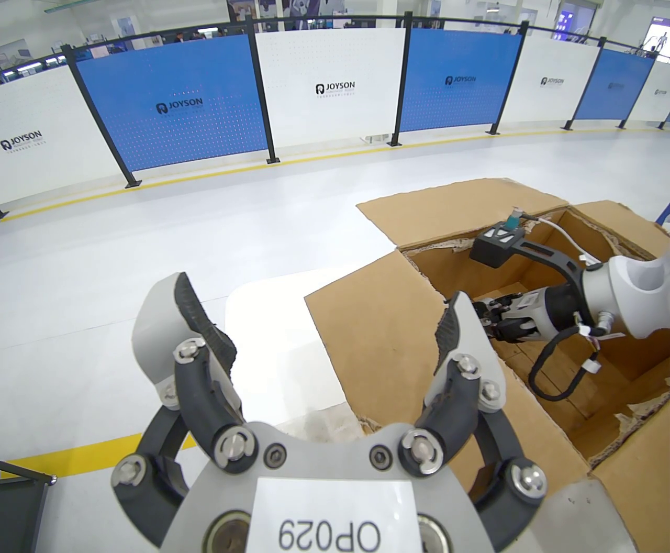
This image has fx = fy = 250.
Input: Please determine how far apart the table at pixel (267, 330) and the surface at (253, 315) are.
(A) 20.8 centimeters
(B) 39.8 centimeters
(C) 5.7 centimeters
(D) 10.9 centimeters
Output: D
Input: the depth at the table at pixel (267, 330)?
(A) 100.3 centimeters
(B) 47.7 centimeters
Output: A
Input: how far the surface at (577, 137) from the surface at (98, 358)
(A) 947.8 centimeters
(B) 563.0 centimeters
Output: B
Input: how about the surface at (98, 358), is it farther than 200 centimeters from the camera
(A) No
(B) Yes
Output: A
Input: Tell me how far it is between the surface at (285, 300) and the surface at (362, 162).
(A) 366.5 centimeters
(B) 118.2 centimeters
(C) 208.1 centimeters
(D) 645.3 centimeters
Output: C
